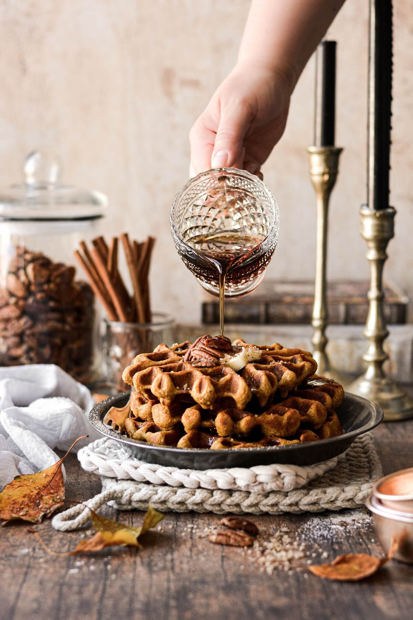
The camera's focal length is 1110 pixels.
The cream knitted trivet at (225, 485) closer than the glass jar holding cinnamon sticks at (124, 300)?
Options: Yes | No
-> Yes
Pick the farther one: the dark metal plate or the brass candlestick holder at (324, 191).
Options: the dark metal plate | the brass candlestick holder
-> the brass candlestick holder
What's the straight distance from point (192, 225) over to the brass candlestick holder at (324, 191)?
Options: 24.4 cm | 50.3 cm
-> 24.4 cm
How far away does point (89, 462) sit from the point where this was shot?
Options: 84.2 cm | 161.8 cm | 310.9 cm | 43.8 cm
-> 84.2 cm
distance camera point (262, 77)
Options: 100.4 cm | 68.7 cm | 47.0 cm
-> 100.4 cm
How distant is the dark metal plate at (297, 453) from the glass jar holding cinnamon sticks at (124, 300)?
Options: 88.0 cm | 9.2 cm | 41.5 cm | 19.6 cm
-> 41.5 cm
